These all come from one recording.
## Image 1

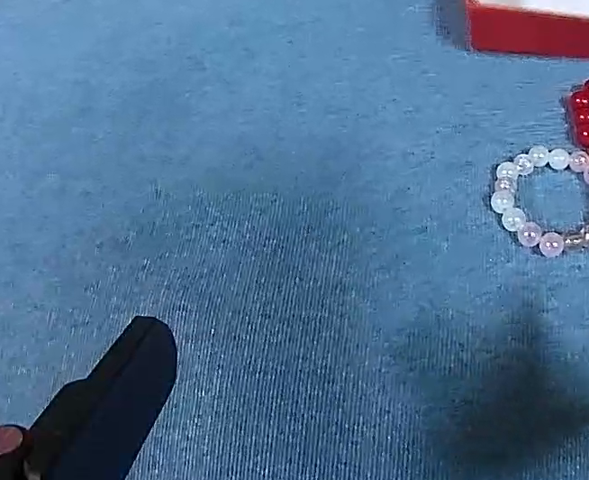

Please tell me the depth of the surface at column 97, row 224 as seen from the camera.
From the viewpoint of this photo, the surface at column 97, row 224 is 21.5cm away.
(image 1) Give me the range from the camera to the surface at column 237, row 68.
Relative to the camera, the surface at column 237, row 68 sits at a depth of 24.2cm.
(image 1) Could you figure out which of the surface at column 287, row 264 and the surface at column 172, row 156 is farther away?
Between the surface at column 287, row 264 and the surface at column 172, row 156, the one lying at greater depth is the surface at column 172, row 156.
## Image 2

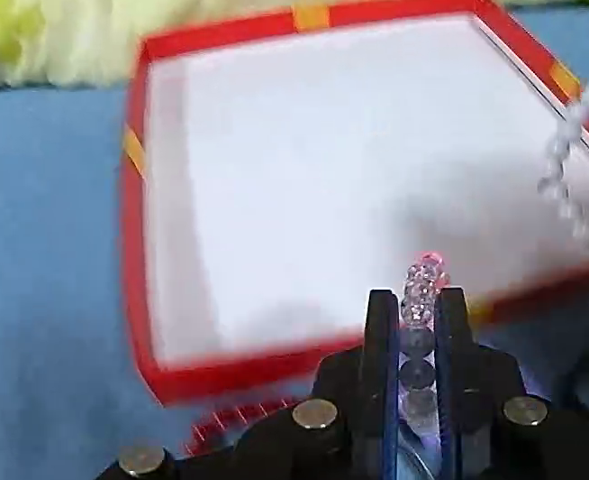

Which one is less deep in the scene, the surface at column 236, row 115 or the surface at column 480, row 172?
Of the surface at column 236, row 115 and the surface at column 480, row 172, the one in front from the camera's view is the surface at column 480, row 172.
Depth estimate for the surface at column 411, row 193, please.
The surface at column 411, row 193 has a depth from the camera of 28.4cm.
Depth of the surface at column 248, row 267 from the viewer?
From where the picture was taken, the surface at column 248, row 267 is about 26.2cm away.
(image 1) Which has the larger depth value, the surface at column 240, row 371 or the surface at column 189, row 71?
Out of the surface at column 240, row 371 and the surface at column 189, row 71, the one further from the camera is the surface at column 189, row 71.
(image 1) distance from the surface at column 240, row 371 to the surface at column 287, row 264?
The distance of the surface at column 240, row 371 from the surface at column 287, row 264 is about 4.0cm.
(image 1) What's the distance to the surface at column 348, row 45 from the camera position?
The photo places the surface at column 348, row 45 at a depth of 23.5cm.
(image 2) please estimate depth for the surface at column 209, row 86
The surface at column 209, row 86 sits 36.6cm from the camera.
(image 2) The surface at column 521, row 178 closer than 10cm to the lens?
No
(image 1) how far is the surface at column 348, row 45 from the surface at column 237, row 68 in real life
The Euclidean distance from the surface at column 237, row 68 to the surface at column 348, row 45 measures 5.2cm.
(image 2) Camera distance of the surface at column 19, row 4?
Along the camera's viewing axis, the surface at column 19, row 4 is 34.4cm out.
